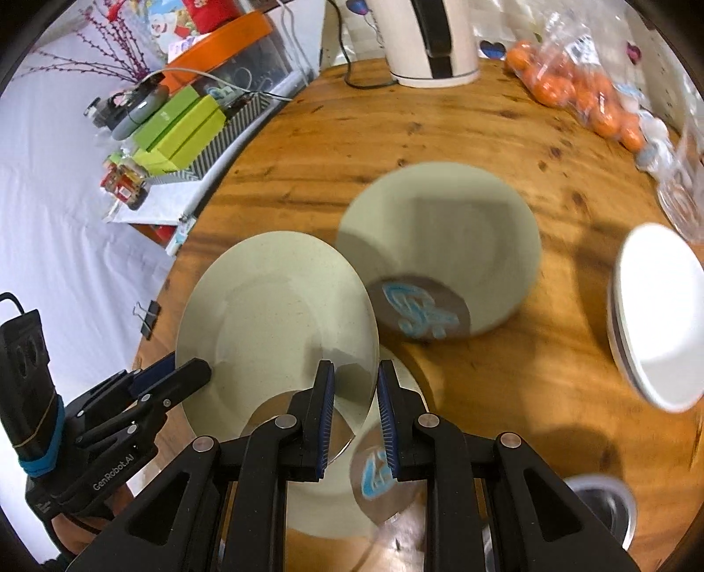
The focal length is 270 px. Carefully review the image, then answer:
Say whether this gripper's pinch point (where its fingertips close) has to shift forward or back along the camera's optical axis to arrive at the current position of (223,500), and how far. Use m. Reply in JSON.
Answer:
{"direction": "back", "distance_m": 0.074}

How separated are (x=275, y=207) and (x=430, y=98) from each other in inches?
9.76

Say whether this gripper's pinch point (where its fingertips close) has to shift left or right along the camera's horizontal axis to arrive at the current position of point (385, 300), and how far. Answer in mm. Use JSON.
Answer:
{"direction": "right", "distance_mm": 21}

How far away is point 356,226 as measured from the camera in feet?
0.676

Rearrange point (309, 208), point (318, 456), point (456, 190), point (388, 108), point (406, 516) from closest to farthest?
point (318, 456)
point (406, 516)
point (456, 190)
point (309, 208)
point (388, 108)

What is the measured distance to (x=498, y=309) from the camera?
5.74 inches

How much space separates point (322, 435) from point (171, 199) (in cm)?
53.8

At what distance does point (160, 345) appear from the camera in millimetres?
271

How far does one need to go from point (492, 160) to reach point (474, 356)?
0.598 feet

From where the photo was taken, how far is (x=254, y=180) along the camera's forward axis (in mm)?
314

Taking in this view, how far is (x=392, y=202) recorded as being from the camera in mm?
207

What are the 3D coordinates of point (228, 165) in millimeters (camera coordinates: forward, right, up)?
(419, -228, 246)

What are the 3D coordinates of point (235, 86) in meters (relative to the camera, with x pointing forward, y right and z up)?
(0.404, -0.248, 0.452)

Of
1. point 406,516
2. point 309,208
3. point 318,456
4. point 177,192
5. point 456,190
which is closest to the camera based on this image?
point 318,456

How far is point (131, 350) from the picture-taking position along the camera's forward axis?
34.44 inches

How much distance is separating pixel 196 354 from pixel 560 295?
26.1cm

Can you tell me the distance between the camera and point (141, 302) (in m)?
0.890

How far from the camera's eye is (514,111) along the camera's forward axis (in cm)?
22.1

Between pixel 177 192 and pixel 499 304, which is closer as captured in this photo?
pixel 499 304

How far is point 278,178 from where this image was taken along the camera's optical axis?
0.970ft

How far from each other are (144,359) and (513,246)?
42.2 centimetres

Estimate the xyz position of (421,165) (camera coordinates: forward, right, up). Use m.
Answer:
(0.206, 0.060, 0.114)

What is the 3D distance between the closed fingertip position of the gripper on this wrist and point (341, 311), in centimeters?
3.2

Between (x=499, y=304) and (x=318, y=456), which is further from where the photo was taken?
(x=499, y=304)

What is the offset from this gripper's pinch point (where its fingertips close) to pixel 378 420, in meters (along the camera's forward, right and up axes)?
(0.030, 0.016, -0.041)

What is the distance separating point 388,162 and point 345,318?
0.614 feet

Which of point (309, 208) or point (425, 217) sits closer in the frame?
point (425, 217)
